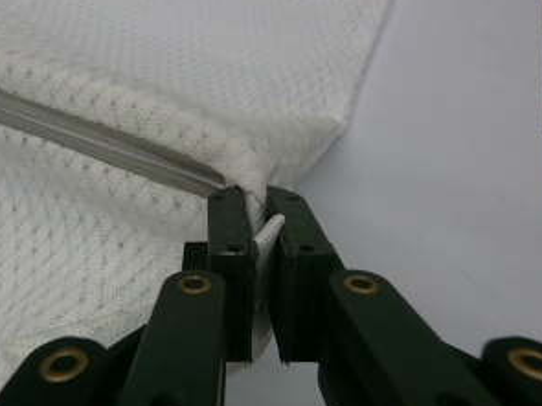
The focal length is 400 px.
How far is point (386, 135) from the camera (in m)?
0.189
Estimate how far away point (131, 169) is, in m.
0.147
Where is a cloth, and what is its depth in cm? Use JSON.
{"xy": [6, 243], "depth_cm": 14.9}
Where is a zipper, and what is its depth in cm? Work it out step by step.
Position in the image: (103, 144)
Endpoints: (19, 129), (29, 101)
Size in the image = sqrt((29 - 19)^2 + (129 - 101)^2) = 30 px
True size: about 1.2 cm
Depth = focal length * true size / size in the image = 400 * 1.2 / 30 = 16.0 cm
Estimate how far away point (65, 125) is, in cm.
15.7
